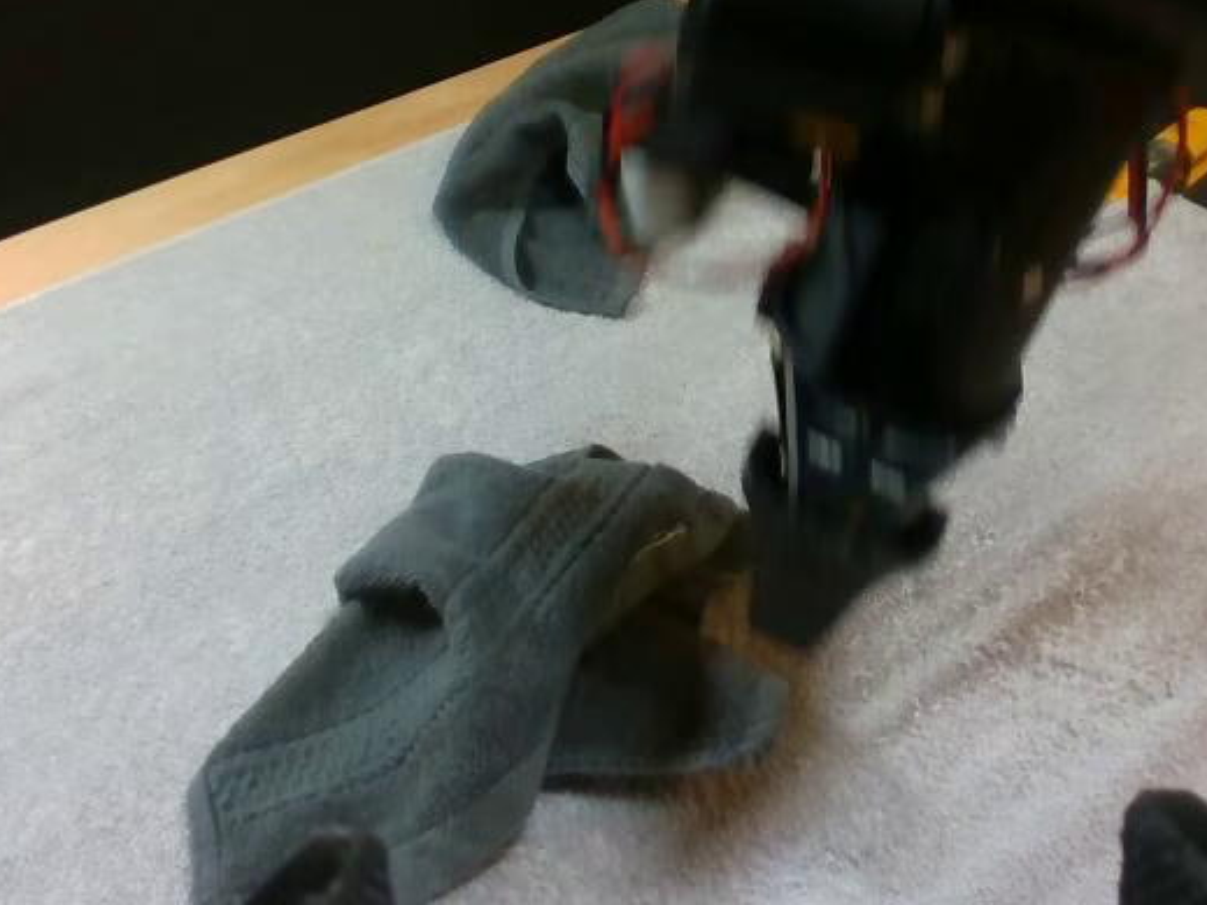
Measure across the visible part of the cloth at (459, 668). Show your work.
True size ~ 18.2 cm
Opposite edges: (192, 787), (694, 565)
Size in the image = sqrt((694 - 192)**2 + (787 - 565)**2) = 549 px
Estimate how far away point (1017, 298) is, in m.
0.33
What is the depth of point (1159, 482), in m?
0.60
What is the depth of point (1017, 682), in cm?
52.3
